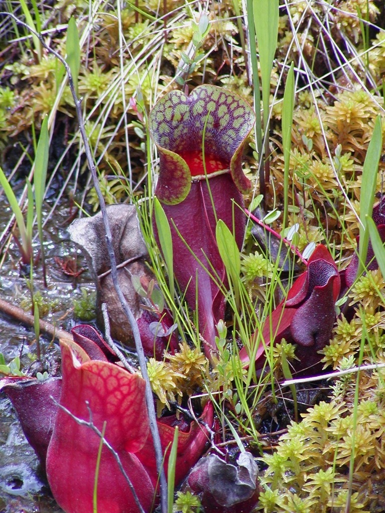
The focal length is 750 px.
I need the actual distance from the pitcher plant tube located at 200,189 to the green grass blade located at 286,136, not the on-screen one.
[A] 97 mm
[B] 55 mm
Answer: B
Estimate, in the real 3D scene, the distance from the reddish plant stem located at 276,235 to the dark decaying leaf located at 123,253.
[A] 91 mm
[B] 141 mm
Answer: A
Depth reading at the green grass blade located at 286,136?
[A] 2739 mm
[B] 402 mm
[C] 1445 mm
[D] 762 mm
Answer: B
